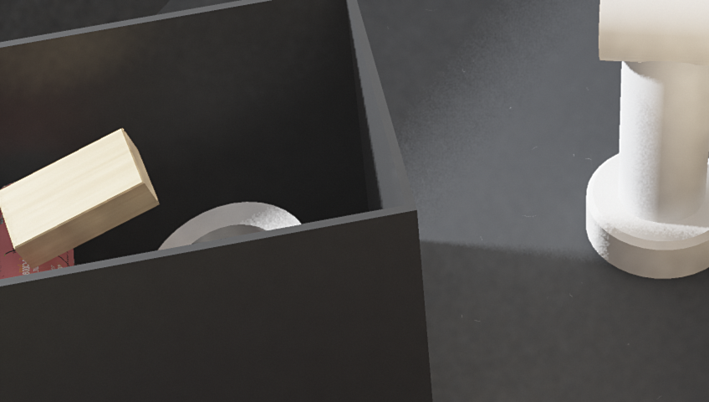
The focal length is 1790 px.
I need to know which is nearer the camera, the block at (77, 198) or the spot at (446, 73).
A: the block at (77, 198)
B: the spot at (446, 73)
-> A
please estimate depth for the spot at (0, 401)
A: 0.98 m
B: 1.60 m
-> A
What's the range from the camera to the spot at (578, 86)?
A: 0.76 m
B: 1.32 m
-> B
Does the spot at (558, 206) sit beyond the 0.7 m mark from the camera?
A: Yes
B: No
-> A
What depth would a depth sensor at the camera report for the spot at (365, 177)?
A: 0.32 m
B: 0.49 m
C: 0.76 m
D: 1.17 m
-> D
